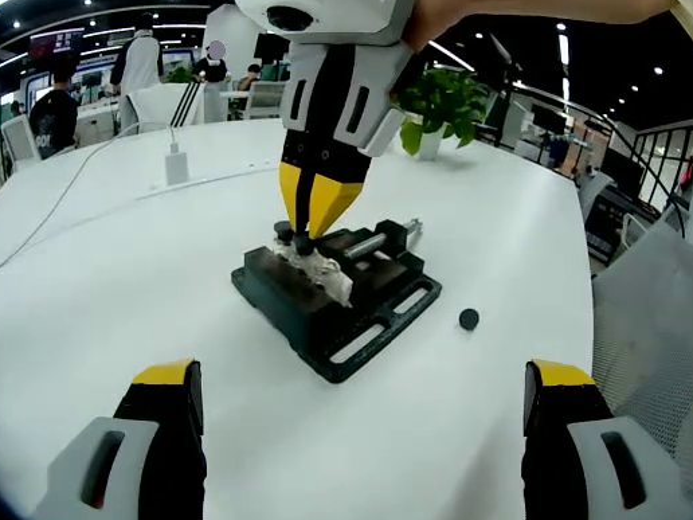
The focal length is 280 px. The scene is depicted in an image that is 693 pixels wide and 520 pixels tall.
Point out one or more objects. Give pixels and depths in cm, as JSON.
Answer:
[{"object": "vise", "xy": [368, 329], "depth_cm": 21.6}, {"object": "loose stopper", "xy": [470, 319], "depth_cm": 22.5}]

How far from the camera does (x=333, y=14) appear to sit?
0.288ft

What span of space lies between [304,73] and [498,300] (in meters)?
0.27

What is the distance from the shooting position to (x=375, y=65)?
11.8cm

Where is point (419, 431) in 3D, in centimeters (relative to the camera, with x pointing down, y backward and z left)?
(10.7, -14.8, -4.4)

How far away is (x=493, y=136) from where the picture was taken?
1699 millimetres

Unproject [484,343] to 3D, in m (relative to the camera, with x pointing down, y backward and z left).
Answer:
(0.073, -0.216, -0.117)

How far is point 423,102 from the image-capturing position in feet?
2.11

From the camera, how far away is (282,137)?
0.75m

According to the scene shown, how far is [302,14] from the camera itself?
9.0cm

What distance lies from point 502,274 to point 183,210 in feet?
1.37

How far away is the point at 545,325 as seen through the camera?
23.9 cm

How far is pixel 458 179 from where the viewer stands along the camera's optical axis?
648 millimetres

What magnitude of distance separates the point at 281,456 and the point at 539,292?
0.32 metres

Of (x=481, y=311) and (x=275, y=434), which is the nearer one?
(x=275, y=434)

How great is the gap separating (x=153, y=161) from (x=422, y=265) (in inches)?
22.55

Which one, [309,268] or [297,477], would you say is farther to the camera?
[309,268]

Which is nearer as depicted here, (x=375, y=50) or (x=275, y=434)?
(x=375, y=50)
